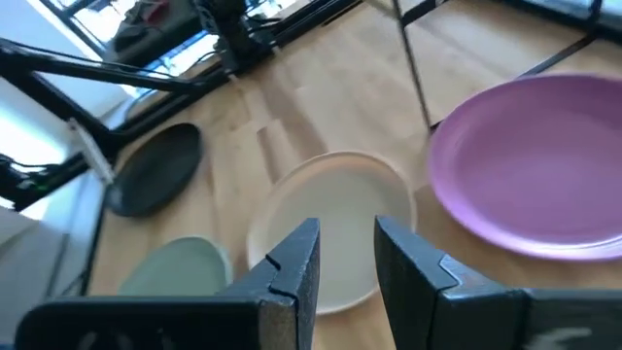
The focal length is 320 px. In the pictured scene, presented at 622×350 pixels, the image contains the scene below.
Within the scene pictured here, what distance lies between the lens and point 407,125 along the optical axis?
38.9 cm

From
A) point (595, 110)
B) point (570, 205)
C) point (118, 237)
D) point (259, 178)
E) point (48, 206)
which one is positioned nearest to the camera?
point (570, 205)

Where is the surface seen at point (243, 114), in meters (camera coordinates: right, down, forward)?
(-0.133, -0.111, 0.568)

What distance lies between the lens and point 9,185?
0.67 metres

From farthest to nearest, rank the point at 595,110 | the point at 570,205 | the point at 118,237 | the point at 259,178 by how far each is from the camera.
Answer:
the point at 118,237 > the point at 259,178 > the point at 595,110 > the point at 570,205

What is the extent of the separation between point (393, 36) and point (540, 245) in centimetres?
40.0

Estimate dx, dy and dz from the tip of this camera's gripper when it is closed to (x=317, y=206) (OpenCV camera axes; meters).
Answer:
(-0.010, 0.017, 0.261)

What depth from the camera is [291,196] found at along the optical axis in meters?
0.39

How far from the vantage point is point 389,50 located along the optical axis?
0.50 metres

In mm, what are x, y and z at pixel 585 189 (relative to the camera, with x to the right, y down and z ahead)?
(222, 11, 259)

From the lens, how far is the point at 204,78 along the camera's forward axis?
0.68 metres

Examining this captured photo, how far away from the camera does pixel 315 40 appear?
62.2 centimetres

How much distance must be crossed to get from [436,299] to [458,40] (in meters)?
0.47

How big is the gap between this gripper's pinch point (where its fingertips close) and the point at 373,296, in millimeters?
200

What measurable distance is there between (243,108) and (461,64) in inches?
14.41

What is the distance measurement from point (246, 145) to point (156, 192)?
17.1 centimetres

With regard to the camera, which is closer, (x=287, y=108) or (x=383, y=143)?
(x=383, y=143)

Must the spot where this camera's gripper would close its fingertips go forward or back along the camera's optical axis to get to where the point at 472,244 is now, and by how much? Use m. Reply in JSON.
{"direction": "forward", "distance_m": 0.166}

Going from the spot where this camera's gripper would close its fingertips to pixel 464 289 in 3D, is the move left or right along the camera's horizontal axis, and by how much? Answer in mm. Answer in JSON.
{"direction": "right", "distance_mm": 17}

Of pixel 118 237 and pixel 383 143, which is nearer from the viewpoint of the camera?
pixel 383 143

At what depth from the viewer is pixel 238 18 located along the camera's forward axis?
0.61 m

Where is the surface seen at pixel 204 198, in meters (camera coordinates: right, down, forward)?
(-0.168, 0.034, 0.471)

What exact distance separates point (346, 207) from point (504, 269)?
16.0cm

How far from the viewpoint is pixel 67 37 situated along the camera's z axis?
8.725 ft

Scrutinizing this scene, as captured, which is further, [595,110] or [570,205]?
[595,110]

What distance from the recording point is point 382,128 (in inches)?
15.89

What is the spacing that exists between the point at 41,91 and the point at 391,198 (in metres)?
0.66
